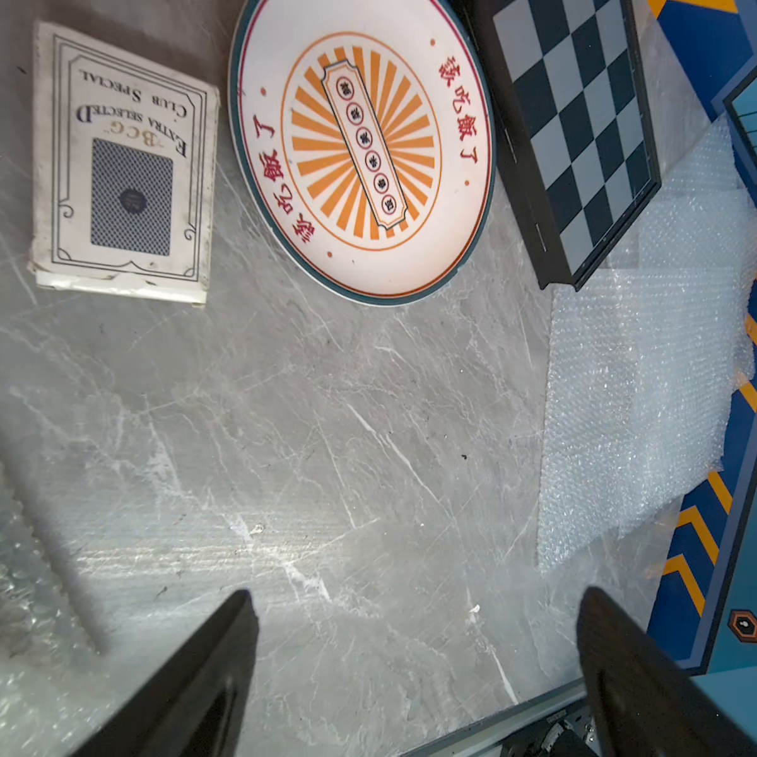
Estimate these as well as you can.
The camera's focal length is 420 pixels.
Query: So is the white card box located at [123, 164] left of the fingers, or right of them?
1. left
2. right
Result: 1. left
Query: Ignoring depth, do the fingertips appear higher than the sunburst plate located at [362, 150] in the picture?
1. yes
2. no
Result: 2. no
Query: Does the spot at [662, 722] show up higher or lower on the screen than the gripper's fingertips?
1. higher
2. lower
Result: 2. lower
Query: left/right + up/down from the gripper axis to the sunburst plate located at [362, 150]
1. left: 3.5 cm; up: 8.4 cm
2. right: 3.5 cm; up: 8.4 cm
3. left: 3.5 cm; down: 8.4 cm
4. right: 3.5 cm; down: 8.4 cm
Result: 1. left: 3.5 cm; up: 8.4 cm
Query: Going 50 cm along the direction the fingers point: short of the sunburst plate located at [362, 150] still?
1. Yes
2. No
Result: 2. No
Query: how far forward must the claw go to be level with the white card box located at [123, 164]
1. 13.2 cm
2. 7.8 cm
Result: 1. 13.2 cm
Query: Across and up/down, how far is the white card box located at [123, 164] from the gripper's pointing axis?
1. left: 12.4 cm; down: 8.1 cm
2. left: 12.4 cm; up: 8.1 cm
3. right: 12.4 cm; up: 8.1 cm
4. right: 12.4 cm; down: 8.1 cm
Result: 2. left: 12.4 cm; up: 8.1 cm
